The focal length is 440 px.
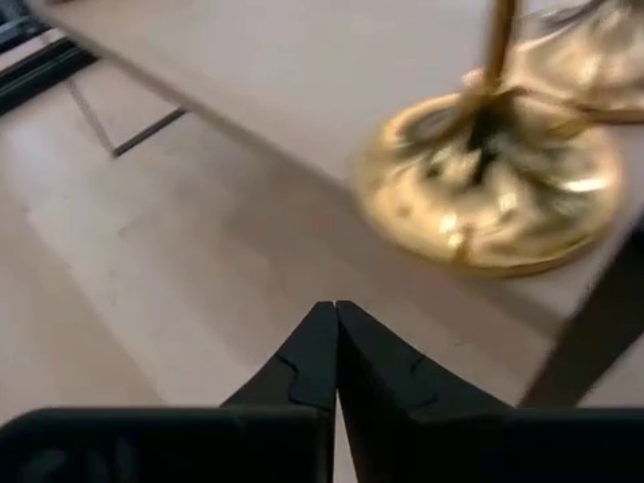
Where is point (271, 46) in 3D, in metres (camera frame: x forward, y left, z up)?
(0.193, 0.023, 0.087)

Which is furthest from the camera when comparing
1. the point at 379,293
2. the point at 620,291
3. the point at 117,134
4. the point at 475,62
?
the point at 117,134

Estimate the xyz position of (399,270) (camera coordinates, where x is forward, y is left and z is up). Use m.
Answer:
(0.286, -0.049, -0.019)

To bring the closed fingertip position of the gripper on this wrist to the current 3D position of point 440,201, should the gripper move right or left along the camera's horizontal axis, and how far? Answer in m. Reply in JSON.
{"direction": "right", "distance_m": 0.027}

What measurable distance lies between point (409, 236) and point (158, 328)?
0.727 feet

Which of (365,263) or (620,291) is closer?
(620,291)

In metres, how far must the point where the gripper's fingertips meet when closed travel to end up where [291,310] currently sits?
0.172

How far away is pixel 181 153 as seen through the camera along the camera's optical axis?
1.309 feet

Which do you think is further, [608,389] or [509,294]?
[608,389]

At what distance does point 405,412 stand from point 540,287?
5.9 cm

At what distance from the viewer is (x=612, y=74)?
13.2cm

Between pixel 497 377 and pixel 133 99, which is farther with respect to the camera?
pixel 133 99

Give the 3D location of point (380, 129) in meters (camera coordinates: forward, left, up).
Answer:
(0.140, -0.018, 0.036)

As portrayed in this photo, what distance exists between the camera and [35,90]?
1.705 ft

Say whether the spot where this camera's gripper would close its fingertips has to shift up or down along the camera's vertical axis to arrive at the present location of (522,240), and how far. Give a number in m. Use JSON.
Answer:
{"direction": "up", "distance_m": 0.019}

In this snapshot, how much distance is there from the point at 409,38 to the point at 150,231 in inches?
9.77

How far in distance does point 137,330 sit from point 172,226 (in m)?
0.092

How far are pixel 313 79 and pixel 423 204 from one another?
0.084 metres

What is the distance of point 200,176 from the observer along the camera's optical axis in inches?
14.76

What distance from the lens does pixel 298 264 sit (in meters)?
0.299

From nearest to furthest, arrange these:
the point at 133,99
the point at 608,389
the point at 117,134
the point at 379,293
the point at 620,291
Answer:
the point at 620,291 → the point at 608,389 → the point at 379,293 → the point at 117,134 → the point at 133,99

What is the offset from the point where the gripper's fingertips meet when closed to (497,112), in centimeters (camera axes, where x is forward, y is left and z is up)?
(0.6, -4.3, 5.3)

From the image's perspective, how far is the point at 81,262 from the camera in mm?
329

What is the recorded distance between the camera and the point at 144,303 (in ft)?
0.970

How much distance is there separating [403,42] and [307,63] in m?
0.039

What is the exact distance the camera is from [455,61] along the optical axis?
0.536ft

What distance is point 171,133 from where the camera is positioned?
42.4 centimetres
